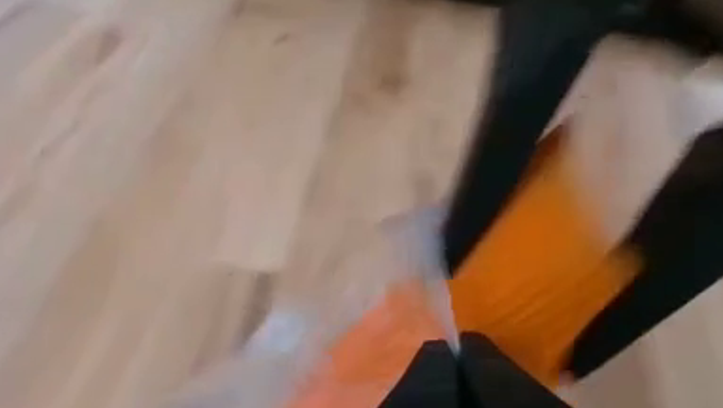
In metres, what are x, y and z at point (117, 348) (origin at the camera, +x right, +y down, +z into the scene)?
(-0.095, 0.057, 0.241)

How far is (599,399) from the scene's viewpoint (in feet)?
0.803

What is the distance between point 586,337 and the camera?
117 mm

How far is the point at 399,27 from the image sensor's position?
482mm

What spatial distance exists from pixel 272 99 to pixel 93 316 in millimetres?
181

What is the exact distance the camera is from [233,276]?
27.4 cm

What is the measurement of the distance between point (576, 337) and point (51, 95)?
33.8 cm

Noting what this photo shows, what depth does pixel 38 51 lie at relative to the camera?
39.3 cm

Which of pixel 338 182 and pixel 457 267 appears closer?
pixel 457 267

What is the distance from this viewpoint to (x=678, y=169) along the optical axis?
146 mm

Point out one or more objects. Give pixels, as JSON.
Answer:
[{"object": "clear wrapper", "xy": [427, 305]}]

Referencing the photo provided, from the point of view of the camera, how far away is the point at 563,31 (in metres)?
0.113

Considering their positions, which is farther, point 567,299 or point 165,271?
point 165,271

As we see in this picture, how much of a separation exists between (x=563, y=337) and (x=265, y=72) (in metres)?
0.326

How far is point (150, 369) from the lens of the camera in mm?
235

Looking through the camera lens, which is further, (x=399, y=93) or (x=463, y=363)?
(x=399, y=93)

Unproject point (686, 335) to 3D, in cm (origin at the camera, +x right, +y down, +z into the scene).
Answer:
(15.5, 6.2, 27.8)

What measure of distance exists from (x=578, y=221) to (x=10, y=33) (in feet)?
1.319
